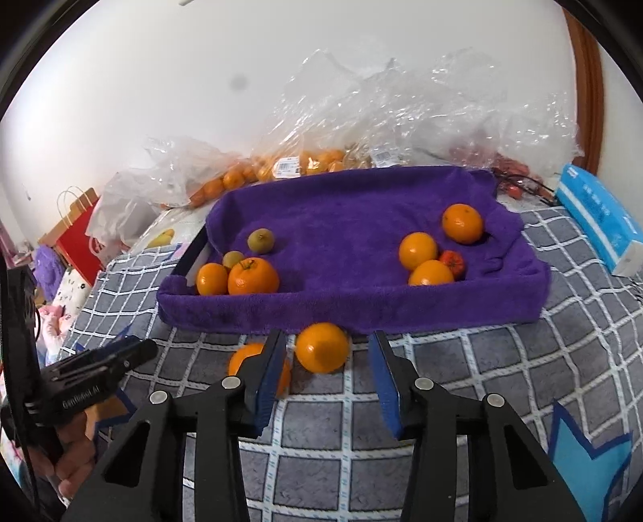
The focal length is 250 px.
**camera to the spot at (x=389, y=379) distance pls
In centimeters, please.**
8.4 centimeters

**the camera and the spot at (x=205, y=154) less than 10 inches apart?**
No

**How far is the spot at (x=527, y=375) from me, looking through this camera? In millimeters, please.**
115 millimeters

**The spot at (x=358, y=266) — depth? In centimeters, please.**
21.8 centimeters

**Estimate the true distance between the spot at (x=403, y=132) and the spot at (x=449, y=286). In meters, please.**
0.251 meters

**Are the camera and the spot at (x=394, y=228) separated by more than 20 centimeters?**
Yes

